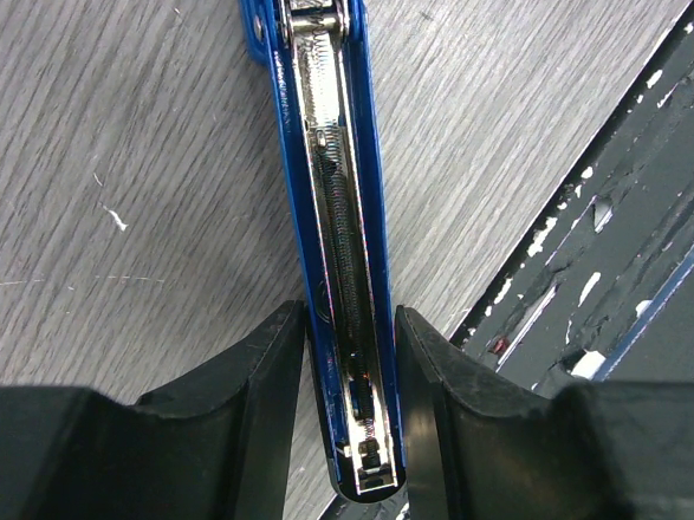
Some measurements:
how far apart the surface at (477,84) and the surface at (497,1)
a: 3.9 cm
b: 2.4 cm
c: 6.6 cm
b
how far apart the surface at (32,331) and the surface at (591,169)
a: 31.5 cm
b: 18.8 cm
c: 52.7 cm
b
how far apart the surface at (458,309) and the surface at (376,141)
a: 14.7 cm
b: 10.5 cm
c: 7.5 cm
c
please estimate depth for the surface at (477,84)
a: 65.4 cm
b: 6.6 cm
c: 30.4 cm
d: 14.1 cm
d
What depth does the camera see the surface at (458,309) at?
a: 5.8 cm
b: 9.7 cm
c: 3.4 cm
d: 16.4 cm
d
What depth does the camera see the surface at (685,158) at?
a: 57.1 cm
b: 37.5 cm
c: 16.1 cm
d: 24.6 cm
c
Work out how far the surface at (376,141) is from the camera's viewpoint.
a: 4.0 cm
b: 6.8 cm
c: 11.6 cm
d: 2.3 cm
c
